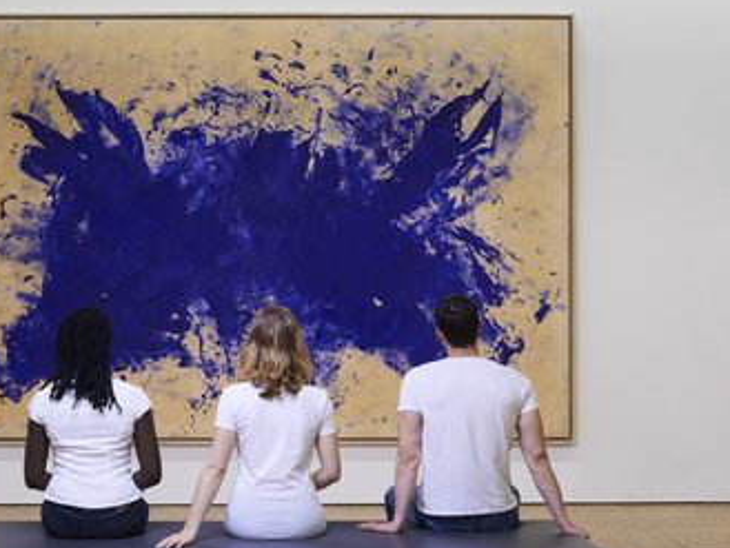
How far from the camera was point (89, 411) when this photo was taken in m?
6.07

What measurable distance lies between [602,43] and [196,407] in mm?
4083

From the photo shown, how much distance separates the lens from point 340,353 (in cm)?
1133

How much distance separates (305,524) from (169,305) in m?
5.27

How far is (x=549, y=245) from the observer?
37.8 ft

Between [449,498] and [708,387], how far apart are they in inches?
222

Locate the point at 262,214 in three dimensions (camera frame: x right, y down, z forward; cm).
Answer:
(-76, -44, 1135)

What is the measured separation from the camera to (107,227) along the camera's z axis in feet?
36.9

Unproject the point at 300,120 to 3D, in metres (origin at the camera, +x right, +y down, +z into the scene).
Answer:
(-0.48, -1.14, 11.43)

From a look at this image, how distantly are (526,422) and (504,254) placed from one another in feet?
16.6

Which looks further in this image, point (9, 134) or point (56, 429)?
point (9, 134)

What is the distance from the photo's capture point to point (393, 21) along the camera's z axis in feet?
37.8

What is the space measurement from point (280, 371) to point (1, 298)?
5.59 m

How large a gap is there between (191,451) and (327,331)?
52.9 inches

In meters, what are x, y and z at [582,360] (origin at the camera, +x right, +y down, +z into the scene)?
(1.62, 0.65, 11.58)

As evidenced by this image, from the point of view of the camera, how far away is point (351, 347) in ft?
37.2

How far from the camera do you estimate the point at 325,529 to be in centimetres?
639

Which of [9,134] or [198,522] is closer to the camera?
[198,522]

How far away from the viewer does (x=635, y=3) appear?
1174cm

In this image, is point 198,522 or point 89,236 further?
point 89,236

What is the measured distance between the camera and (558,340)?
37.7 feet
